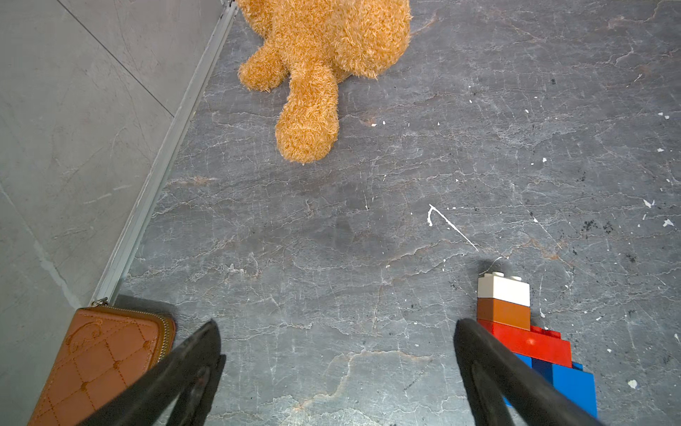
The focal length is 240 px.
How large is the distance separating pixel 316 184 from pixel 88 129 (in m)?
0.288

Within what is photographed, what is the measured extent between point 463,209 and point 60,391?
434mm

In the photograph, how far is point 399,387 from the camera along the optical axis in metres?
0.229

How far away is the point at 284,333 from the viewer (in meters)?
0.251

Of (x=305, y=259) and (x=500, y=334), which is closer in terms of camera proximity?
(x=500, y=334)

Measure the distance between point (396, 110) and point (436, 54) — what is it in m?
0.113

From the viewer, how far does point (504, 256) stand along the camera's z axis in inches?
10.25

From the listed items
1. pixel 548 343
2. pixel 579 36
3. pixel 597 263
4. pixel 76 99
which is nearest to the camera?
pixel 548 343

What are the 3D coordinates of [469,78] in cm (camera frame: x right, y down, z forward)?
(18.5, -16.7, 34.0)

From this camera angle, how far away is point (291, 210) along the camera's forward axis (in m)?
0.294

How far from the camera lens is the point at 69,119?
0.274 m

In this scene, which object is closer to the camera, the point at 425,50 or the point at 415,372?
the point at 415,372

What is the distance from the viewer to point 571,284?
0.247 metres

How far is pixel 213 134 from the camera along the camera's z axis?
0.339 m

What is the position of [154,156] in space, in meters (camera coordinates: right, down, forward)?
(-0.301, -0.073, 0.387)

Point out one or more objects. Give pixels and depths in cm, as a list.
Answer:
- white brick [503, 290]: 22.1 cm
- brown quilted wallet [96, 365]: 22.4 cm

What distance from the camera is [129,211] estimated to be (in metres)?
0.358

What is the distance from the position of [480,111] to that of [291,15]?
10.65 inches
